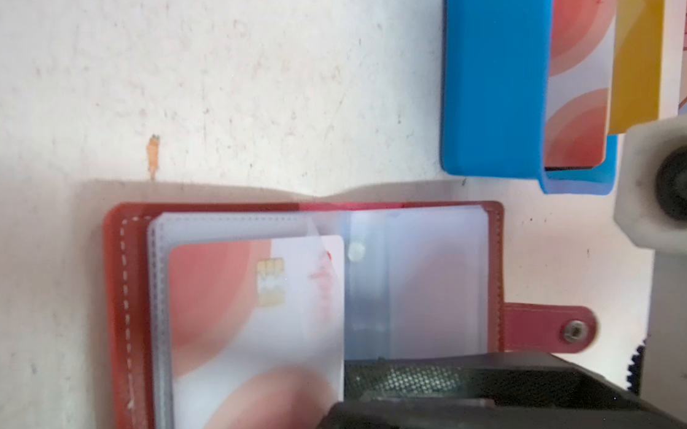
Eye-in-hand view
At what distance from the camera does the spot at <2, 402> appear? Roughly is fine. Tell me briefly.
7 cm.
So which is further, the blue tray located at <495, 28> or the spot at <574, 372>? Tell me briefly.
The blue tray located at <495, 28> is further.
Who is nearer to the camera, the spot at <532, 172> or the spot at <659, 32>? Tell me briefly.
I'd say the spot at <532, 172>.
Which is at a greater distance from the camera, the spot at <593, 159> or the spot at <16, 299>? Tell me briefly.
I think the spot at <593, 159>.
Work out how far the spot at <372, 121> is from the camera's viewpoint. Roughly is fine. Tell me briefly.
It's 15 cm away.
